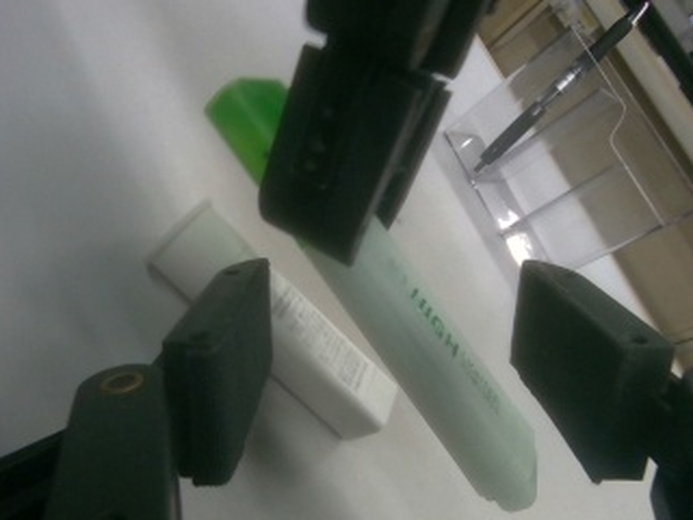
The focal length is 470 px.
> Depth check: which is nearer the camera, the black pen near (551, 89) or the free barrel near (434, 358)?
the free barrel
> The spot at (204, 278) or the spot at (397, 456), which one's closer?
the spot at (204, 278)
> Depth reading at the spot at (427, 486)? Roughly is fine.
about 18 cm
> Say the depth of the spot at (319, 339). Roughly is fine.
about 15 cm
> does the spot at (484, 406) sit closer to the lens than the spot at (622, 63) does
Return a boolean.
true
